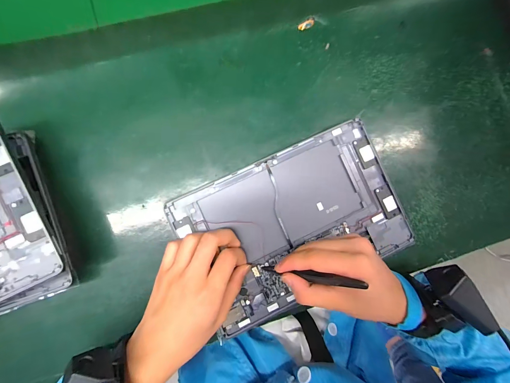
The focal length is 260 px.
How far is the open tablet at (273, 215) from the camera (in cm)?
30.4
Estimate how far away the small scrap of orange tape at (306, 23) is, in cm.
32.6
